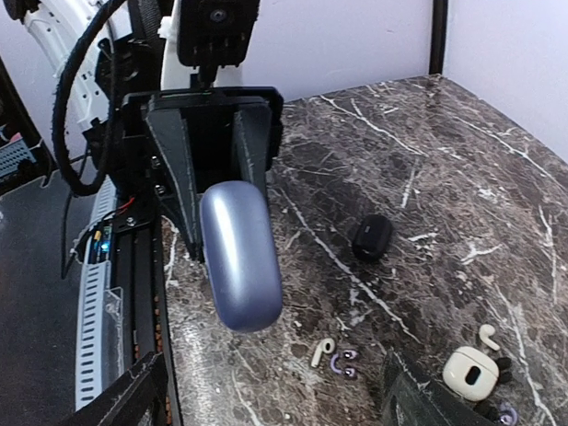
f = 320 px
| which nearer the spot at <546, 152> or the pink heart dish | Pink heart dish not visible |
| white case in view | Yes |
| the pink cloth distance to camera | Not in this picture |
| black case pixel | <371, 236> |
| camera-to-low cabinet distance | No low cabinet in this image |
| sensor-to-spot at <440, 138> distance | 0.50 m |
